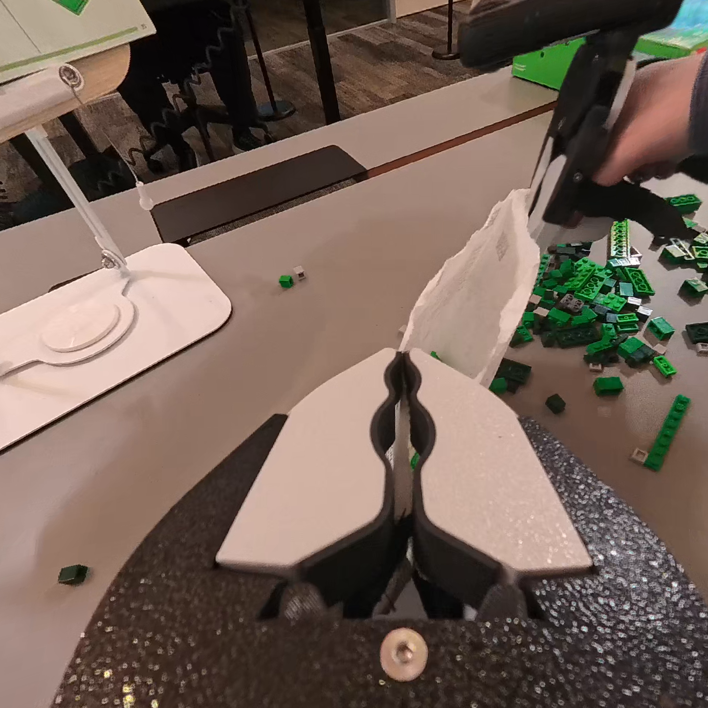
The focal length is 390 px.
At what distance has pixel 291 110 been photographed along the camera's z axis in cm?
255.0

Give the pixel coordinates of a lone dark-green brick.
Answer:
(72, 575)

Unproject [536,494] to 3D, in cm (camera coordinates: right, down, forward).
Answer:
(3.6, 2.7, 7.0)

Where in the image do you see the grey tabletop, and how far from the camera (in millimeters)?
[285, 384], 315 millimeters

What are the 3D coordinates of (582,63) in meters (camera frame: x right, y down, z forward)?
(0.150, -0.186, 0.253)

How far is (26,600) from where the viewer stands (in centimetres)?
24.3

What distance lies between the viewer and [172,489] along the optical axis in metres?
0.27

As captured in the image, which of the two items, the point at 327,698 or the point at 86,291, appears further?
the point at 86,291

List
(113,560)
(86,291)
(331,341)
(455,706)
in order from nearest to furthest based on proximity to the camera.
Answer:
(455,706) → (113,560) → (331,341) → (86,291)

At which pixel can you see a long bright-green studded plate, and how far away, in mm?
(667, 430), 227 mm

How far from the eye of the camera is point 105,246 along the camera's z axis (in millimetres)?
412

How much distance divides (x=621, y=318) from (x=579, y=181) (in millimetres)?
115

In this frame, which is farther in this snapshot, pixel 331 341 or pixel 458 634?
pixel 331 341

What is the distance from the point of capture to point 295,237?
0.44m

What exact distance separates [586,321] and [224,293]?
0.32 meters

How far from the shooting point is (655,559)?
0.06m

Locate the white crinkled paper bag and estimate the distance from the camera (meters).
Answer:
(474, 303), 0.138 meters

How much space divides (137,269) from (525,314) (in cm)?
38.3

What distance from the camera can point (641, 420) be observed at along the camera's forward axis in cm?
24.1

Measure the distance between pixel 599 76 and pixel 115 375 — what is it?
39.9cm

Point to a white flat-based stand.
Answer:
[82, 343]

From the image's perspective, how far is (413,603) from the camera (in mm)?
200

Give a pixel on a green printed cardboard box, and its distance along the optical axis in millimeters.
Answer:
[692,33], 457 millimeters
